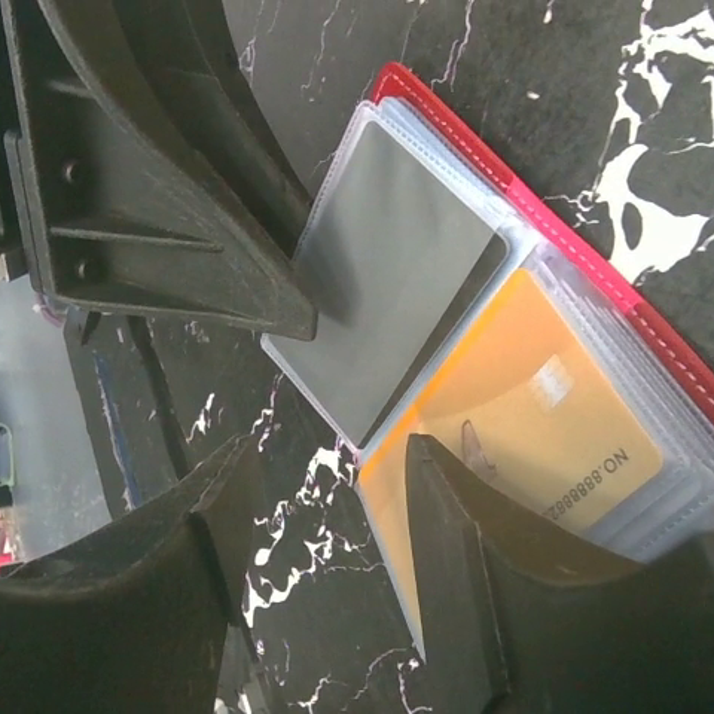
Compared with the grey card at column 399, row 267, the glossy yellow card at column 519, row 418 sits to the right in the photo.
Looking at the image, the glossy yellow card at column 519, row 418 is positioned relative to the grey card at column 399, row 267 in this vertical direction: down.
